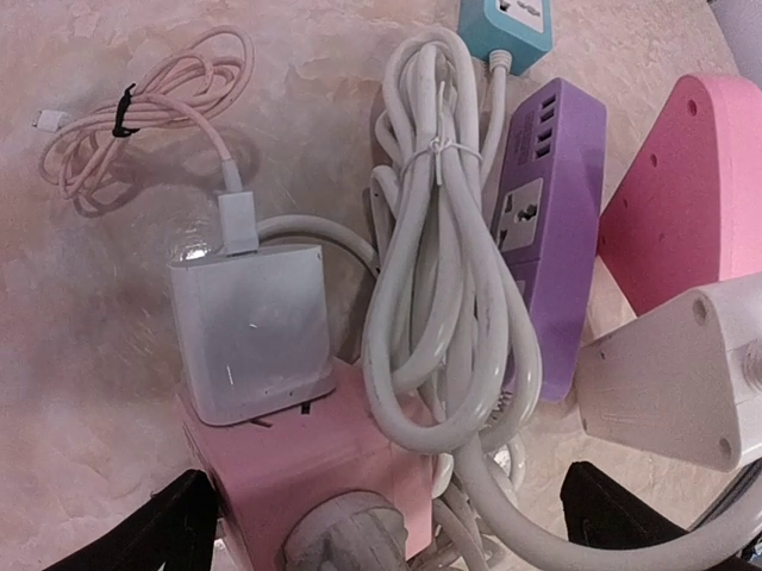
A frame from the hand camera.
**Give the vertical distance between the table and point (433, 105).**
Roughly 59 millimetres

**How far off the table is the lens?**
Roughly 181 millimetres

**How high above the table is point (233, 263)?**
Roughly 73 millimetres

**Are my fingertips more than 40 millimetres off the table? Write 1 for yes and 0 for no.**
1

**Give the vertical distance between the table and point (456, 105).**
Roughly 60 millimetres

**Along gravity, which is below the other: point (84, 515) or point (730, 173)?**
Point (84, 515)

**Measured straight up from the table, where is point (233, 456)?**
Roughly 78 millimetres

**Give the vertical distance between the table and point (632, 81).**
Roughly 0 millimetres

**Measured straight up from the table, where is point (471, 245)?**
Roughly 87 millimetres

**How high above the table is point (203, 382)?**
Roughly 70 millimetres

